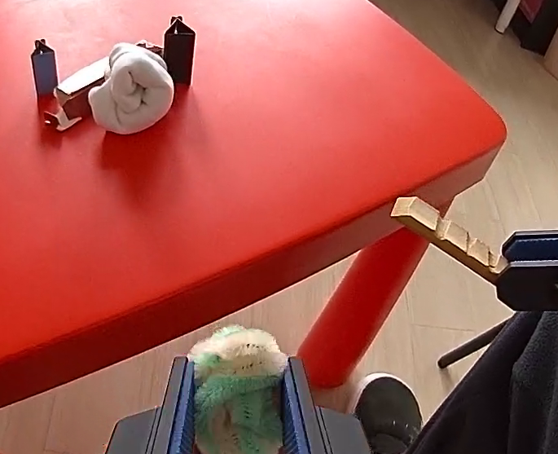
distance the torn wrapper at (x=69, y=92) and the strip at (x=444, y=235)
In mm, please. Roughly is fine.
About 221 millimeters.
Is it more than 160 millimeters from the camera to the white rolled cloth at (x=131, y=97)? Return a boolean.
True
Compute the depth of the torn wrapper at (x=69, y=92) in camera coordinates. In mm, please. Roughly is fine.
About 266 millimeters.
The strip at (x=444, y=235) is less than 70 millimeters from camera, true? Return a boolean.
False
Please tell me the depth of pixel (x=191, y=398) as seen from the camera. In mm, please. Roughly is fine.
About 101 millimeters.
